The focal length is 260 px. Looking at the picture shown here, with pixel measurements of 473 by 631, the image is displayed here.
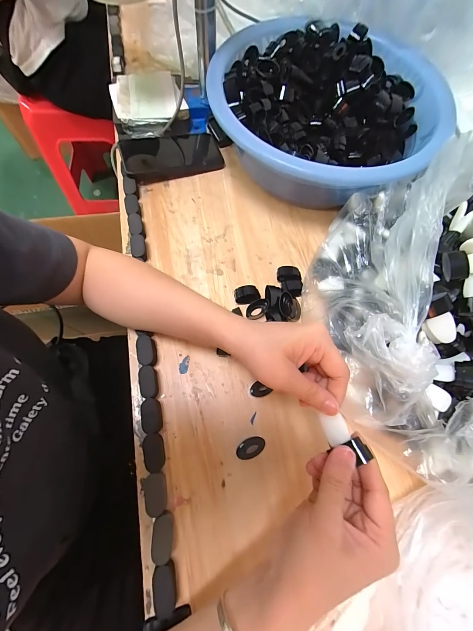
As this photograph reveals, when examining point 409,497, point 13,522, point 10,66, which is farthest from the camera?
point 10,66

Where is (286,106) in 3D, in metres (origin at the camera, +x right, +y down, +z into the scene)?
(0.084, -0.356, 0.447)

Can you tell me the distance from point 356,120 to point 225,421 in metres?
0.524

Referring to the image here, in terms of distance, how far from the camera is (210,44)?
469mm

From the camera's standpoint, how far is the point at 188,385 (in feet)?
1.044

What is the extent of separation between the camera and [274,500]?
0.900 ft

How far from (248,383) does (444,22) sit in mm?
629

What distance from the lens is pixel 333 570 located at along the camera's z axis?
17.1 centimetres

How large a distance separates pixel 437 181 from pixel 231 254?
0.256 m

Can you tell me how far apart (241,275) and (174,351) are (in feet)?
0.471

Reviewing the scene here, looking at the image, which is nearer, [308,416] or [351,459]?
[351,459]

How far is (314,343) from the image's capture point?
21.5cm

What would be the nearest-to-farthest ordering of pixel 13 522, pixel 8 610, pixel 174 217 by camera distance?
pixel 8 610 → pixel 13 522 → pixel 174 217

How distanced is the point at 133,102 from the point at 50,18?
35.7 cm

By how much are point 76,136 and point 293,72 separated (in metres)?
0.706

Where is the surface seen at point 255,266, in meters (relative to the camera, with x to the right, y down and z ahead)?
(0.028, -0.072, 0.390)

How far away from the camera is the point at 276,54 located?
17.70 inches

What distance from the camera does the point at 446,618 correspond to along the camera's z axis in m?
0.238

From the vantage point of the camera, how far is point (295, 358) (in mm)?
221

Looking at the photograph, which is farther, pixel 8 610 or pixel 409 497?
pixel 409 497

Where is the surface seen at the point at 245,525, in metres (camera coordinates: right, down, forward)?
(0.009, 0.212, 0.266)

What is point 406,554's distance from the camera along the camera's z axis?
0.793 ft

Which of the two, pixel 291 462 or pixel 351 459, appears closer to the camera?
pixel 351 459
